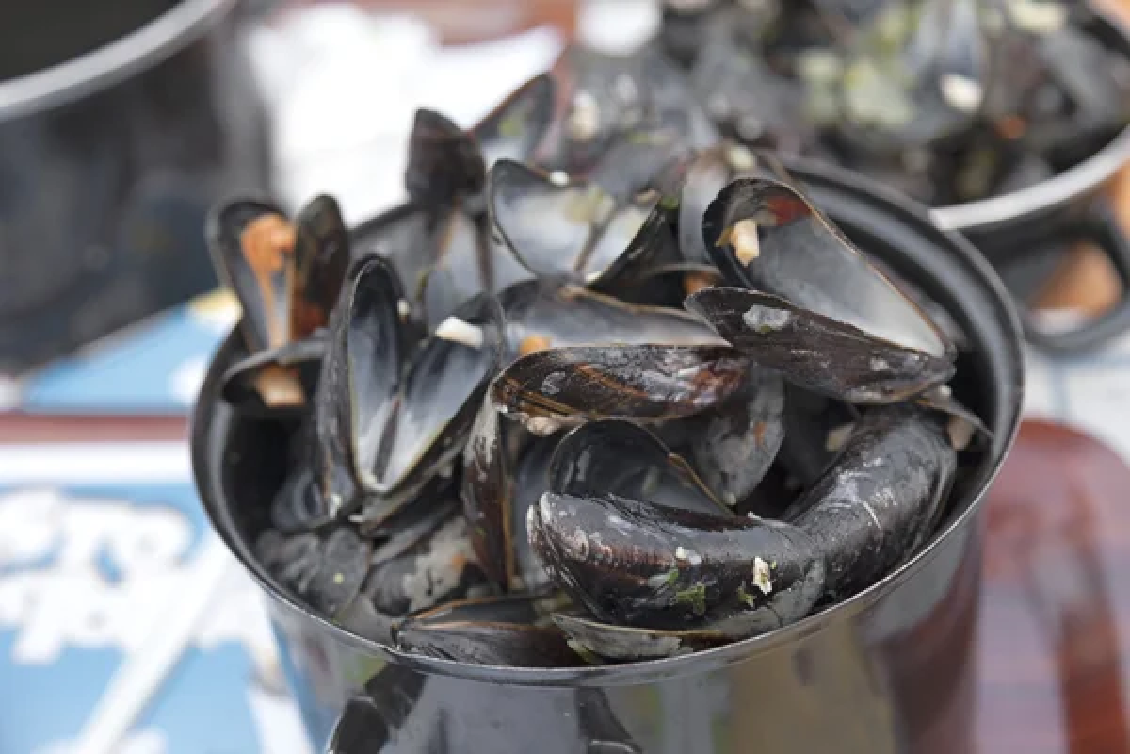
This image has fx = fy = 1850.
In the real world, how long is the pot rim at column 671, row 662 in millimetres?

152

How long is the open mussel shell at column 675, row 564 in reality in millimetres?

59

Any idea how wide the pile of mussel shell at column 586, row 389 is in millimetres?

169

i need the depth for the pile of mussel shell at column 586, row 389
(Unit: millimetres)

398

